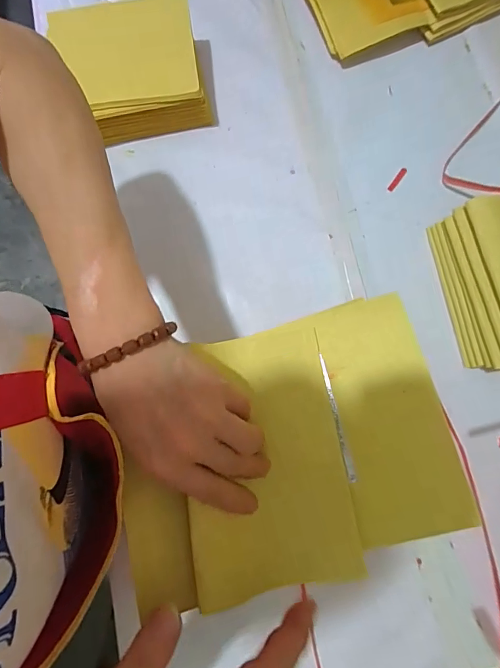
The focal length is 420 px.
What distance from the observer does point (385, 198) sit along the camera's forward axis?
0.489 m

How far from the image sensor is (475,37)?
522 millimetres

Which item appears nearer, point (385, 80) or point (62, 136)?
point (62, 136)

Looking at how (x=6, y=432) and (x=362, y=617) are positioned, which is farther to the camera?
(x=362, y=617)

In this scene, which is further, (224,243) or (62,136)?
(224,243)

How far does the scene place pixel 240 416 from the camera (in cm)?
25.9

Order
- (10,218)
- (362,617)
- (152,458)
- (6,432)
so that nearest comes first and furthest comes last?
(6,432)
(152,458)
(362,617)
(10,218)

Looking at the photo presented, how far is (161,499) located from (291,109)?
1.495ft

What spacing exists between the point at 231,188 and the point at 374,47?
24.5 centimetres

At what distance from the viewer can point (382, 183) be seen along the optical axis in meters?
0.492

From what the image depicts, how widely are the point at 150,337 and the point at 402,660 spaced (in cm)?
42.1

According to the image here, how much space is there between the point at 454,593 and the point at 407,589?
44mm

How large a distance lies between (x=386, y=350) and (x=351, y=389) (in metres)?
0.036

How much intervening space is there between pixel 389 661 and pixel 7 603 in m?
0.402

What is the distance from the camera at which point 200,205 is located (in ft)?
1.635

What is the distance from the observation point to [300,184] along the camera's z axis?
48.7 cm

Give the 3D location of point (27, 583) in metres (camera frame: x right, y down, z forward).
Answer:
(-0.103, 0.114, 0.198)

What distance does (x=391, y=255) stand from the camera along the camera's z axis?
1.595 feet

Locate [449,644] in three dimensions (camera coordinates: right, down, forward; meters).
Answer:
(0.186, 0.290, 0.442)

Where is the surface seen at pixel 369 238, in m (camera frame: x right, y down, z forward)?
(0.138, -0.113, 0.488)

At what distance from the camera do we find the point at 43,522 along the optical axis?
0.215 m

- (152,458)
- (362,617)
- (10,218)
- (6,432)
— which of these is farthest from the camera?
(10,218)

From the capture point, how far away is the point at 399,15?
48.3 cm
